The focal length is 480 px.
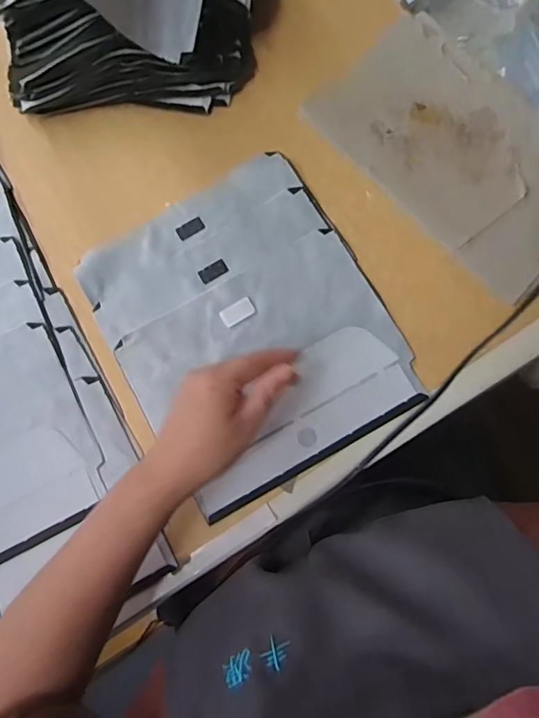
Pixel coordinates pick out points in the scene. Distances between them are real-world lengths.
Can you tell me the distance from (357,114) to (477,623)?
0.479 m

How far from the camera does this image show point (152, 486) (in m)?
0.337

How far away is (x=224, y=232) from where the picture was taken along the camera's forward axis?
0.493 meters

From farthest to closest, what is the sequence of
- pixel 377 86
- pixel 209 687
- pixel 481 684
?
pixel 377 86, pixel 209 687, pixel 481 684

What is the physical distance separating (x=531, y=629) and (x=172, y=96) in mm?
570

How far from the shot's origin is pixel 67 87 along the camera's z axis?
1.702 ft

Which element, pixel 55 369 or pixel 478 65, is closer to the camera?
pixel 55 369

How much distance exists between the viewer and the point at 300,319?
46.6cm

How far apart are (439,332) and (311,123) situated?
263 millimetres

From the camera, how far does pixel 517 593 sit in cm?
26.2

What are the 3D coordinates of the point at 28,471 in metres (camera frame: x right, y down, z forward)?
(-0.224, 0.104, 0.442)

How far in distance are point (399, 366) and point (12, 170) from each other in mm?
468

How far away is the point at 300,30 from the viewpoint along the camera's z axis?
540 mm

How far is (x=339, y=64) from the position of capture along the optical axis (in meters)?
0.525

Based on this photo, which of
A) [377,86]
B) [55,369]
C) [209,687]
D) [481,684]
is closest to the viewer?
[481,684]

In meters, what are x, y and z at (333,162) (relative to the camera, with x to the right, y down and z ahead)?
(0.068, -0.207, 0.500)

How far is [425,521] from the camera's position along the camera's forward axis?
33.6cm

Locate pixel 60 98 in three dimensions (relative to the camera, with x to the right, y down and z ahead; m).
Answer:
(-0.231, -0.288, 0.526)

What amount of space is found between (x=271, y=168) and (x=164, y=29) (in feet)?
0.514

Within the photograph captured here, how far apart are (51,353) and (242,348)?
0.189 m

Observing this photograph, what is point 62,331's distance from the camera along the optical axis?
47.5cm

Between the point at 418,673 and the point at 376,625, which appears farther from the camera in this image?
the point at 376,625

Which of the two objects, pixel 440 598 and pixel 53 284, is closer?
pixel 440 598
